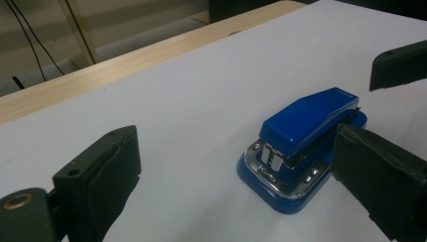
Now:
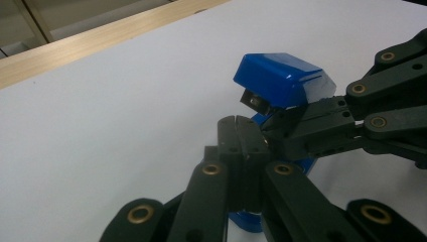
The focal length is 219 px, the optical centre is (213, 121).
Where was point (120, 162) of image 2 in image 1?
[174, 154]
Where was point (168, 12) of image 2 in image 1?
[206, 34]
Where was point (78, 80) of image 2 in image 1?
[137, 88]
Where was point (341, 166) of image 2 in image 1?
hidden
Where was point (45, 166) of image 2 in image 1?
hidden
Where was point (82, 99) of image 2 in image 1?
[141, 103]
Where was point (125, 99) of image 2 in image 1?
[175, 105]
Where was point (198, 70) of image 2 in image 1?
[236, 83]
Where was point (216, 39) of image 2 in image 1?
[250, 58]
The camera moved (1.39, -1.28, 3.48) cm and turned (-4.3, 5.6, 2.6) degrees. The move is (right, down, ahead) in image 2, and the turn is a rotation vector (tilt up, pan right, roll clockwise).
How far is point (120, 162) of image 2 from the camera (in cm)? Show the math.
Match in image 1: (174, 154)
Lens distortion: small
Corrected for the turn = (174, 154) rotated by (4.3, -5.6, -2.6) degrees = (153, 140)
Parallax in x = 153 - 120 = 33 px
Pixels from centre = 153 - 213 = -60 px
Depth = (focal length * move right - pixels from centre * move ahead) / parallax = (219 * 1.39 - (-60) * 3.48) / 33 = (304.41 - (-208.8)) / 33 = 513.21 / 33 = 15.6 cm
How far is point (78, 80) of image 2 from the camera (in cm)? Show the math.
Match in image 1: (137, 88)
Lens distortion: small
Corrected for the turn = (137, 88) rotated by (4.3, -5.6, -2.6) degrees = (109, 73)
Parallax in x = 109 - 78 = 31 px
Pixels from centre = 109 - 213 = -104 px
Depth = (focal length * move right - pixels from centre * move ahead) / parallax = (219 * 1.39 - (-104) * 3.48) / 31 = (304.41 - (-361.92)) / 31 = 666.33 / 31 = 21.5 cm
